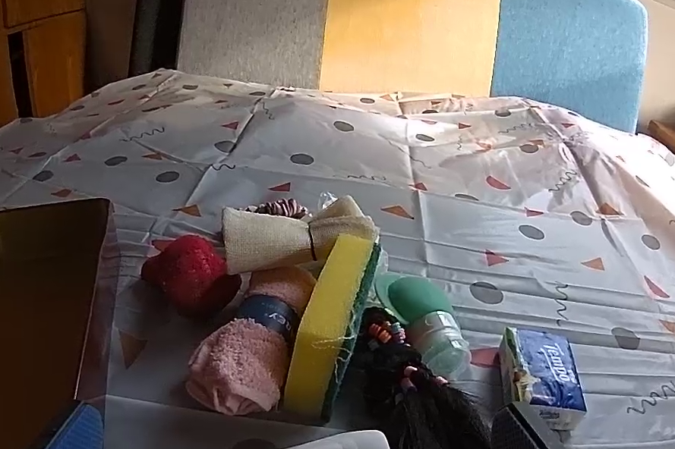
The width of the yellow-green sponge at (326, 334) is 2.9 cm.
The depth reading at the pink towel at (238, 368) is 25.3 cm.
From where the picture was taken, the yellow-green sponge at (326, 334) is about 23.3 cm away.
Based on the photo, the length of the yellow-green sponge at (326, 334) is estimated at 11.9 cm.
